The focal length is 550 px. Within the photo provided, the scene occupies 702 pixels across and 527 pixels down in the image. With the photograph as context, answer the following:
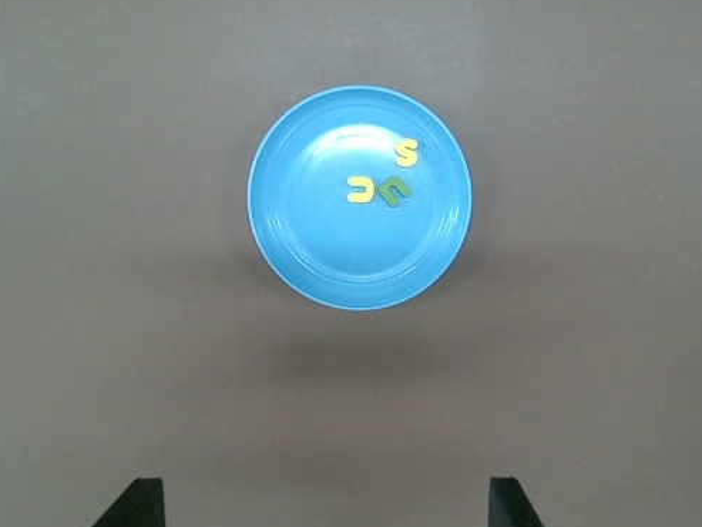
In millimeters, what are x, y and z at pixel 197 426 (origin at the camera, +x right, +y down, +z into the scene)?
(-156, 166, 558)

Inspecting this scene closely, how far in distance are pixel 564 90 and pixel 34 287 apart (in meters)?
0.53

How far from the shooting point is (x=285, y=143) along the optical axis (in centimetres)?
49.2

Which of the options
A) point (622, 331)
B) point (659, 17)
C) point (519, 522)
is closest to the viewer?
point (519, 522)

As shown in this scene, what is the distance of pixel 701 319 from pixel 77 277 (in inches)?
23.82

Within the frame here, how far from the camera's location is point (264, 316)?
0.53 meters

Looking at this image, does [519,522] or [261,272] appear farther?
[261,272]

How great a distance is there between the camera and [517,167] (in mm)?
502

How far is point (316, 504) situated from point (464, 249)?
0.31 m

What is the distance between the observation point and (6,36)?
49.0 centimetres

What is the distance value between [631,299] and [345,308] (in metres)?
0.28

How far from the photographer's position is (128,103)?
0.50 metres

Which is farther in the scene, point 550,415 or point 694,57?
point 550,415

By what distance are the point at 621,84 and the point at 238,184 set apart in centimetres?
35.4

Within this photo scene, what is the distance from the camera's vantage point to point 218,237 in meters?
0.52

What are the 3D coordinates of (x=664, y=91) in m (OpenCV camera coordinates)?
(0.278, -0.152, 0.485)

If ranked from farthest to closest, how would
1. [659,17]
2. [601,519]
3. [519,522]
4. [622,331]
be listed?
[601,519], [622,331], [659,17], [519,522]

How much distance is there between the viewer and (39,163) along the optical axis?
511 mm

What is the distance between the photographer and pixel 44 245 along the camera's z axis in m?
0.53

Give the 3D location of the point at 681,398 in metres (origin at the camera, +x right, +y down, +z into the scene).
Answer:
(0.334, 0.136, 0.542)

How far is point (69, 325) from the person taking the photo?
1.774 feet

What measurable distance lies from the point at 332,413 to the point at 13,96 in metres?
0.42

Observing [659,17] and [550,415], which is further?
[550,415]
